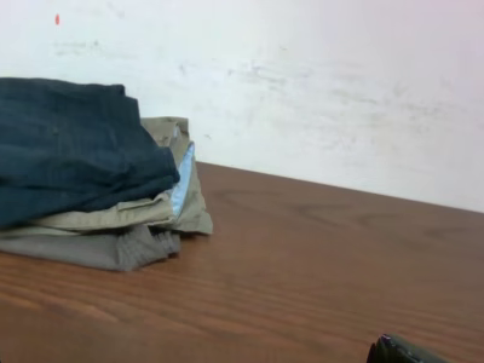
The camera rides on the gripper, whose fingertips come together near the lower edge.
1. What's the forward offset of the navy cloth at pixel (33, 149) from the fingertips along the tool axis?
Approx. 30.0 cm.
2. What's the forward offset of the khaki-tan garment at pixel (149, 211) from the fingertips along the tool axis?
Approx. 26.5 cm.
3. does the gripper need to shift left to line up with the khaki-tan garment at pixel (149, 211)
yes
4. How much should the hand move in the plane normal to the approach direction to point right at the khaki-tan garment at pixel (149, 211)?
Left: 3.4 cm / down: 8.4 cm.
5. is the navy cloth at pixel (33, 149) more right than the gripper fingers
no
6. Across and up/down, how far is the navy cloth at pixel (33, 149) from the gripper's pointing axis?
Left: 14.8 cm / down: 3.5 cm.
